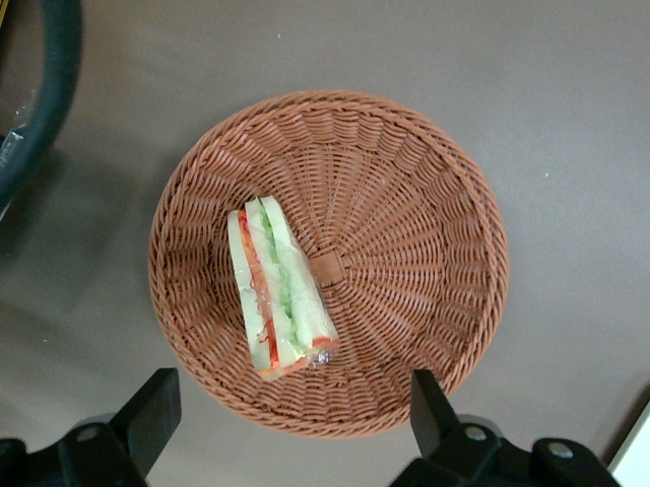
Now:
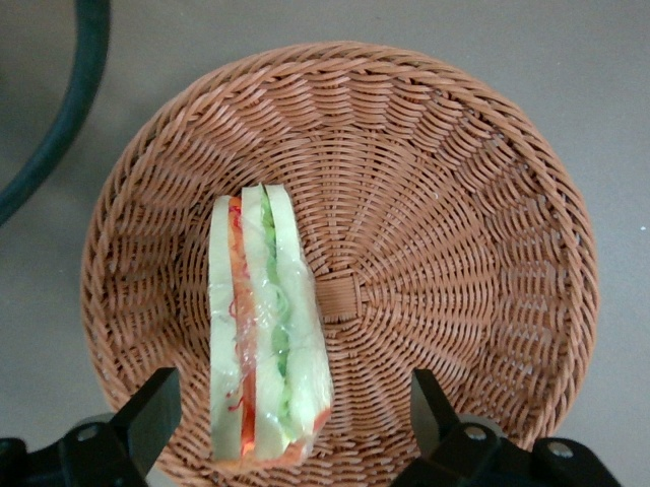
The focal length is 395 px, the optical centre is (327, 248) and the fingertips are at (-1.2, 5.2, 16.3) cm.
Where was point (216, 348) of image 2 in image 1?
[246, 309]
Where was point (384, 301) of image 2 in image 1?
[360, 264]
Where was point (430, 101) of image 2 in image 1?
[360, 119]
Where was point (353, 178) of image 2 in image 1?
[321, 180]
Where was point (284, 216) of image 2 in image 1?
[277, 217]
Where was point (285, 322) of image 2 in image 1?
[286, 285]
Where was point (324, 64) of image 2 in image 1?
[282, 111]
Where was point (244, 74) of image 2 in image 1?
[230, 128]
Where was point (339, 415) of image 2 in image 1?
[346, 353]
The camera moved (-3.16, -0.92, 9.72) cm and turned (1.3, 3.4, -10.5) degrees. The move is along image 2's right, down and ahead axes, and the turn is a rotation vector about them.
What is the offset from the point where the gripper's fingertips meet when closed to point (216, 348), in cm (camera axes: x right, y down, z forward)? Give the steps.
Same point in image 1: (246, 309)
Lens distortion: small
Without the rotation = (246, 309) rotated by (-1.3, -3.4, 10.5) degrees = (210, 301)
Disparity in y = 301 − 348 = -47 px
Pixels from centre = 301 − 248 = 53 px
Depth = (focal length × move down − pixels from centre × move ahead) / disparity = (395 × (-0.92) − 53 × 9.72) / (-47) = (-363.4 − 515.16) / (-47) = -878.56 / (-47) = 18.7 cm
Right of the camera = (x − centre x) × depth / focal length = (216 − 327) × 18.7 / 395 = -5.3 cm
Down from the camera = (y − centre y) × depth / focal length = (348 − 248) × 18.7 / 395 = 4.7 cm
Offset = (right, down, depth) − fingertips = (-5.3, 4.7, 18.7) − (-1.2, 5.2, 16.3) = (-4.1, -0.5, 2.4) cm
Between the fingers? no
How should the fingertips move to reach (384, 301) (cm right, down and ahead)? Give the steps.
Same point in image 1: (360, 264)
Lens distortion: small
Without the rotation = (360, 264) rotated by (-1.3, -3.4, 10.5) degrees = (332, 276)
Disparity in x = 332 − 384 = -52 px
Pixels from centre = 332 − 327 = 5 px
Depth = (focal length × move right − pixels from centre × move ahead) / disparity = (395 × (-3.16) − 5 × 9.72) / (-52) = (-1248.2 − 48.6) / (-52) = -1296.8 / (-52) = 24.9 cm
Right of the camera = (x − centre x) × depth / focal length = (384 − 327) × 24.9 / 395 = 3.6 cm
Down from the camera = (y − centre y) × depth / focal length = (301 − 248) × 24.9 / 395 = 3.3 cm
Offset = (right, down, depth) − fingertips = (3.6, 3.3, 24.9) − (-1.2, 5.2, 16.3) = (4.8, -1.9, 8.6) cm
Between the fingers? no
